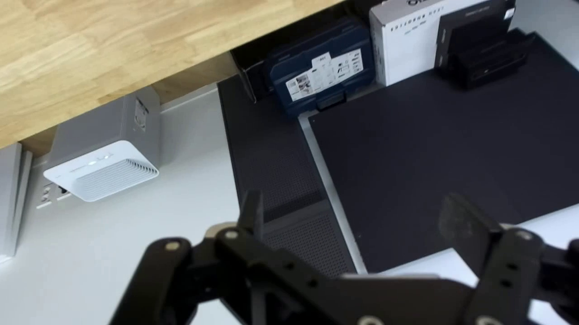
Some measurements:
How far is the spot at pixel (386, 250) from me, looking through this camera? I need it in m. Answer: 0.951m.
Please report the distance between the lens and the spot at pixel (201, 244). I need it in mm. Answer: 119mm.
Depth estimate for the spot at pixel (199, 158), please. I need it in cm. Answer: 142.7cm.
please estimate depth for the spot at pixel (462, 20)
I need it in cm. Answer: 103.8cm.
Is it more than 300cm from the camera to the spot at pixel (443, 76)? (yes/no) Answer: No.
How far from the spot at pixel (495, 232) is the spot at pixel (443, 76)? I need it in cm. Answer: 123.5cm.
